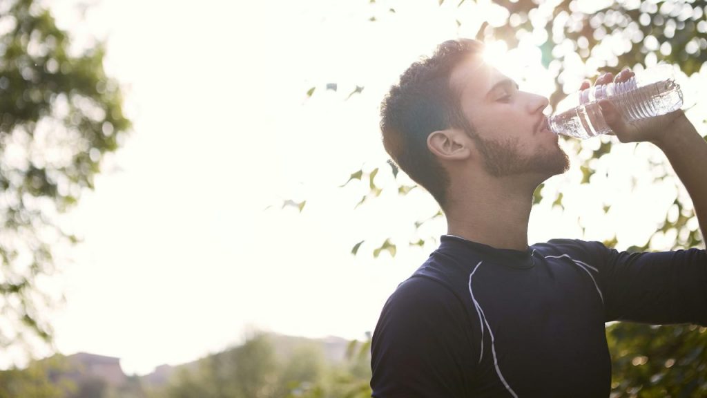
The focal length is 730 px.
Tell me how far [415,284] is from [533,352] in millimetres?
378

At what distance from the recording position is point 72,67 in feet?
64.2

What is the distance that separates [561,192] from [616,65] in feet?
2.36

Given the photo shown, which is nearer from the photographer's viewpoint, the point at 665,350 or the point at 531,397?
the point at 531,397

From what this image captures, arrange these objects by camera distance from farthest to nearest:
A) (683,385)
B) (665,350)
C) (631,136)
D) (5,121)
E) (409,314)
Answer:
(5,121)
(665,350)
(683,385)
(631,136)
(409,314)

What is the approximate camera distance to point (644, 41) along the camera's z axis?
3.77 metres

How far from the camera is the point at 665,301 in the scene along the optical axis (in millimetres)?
2293

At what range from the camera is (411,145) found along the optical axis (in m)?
2.54

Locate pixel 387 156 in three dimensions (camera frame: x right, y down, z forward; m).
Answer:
(0.14, -0.18, 3.08)

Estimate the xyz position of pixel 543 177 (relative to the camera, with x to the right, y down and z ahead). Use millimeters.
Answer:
(616, -70, 2350)

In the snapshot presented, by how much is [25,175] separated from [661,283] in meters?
19.0

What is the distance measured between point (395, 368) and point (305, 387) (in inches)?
72.4

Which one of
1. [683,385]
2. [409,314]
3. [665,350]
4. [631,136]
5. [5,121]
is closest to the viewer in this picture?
[409,314]

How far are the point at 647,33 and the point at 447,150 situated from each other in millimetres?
1947

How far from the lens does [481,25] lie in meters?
3.61

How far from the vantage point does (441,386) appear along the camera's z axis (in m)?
1.73

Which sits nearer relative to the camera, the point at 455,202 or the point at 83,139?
the point at 455,202

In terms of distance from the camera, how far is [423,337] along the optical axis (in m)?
1.76

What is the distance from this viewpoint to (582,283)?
2.25 metres

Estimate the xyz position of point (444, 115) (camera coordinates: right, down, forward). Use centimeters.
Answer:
(31, -28, 246)

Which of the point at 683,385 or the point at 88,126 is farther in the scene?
the point at 88,126

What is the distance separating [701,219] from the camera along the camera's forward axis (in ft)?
7.47

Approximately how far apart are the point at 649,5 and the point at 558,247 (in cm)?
191
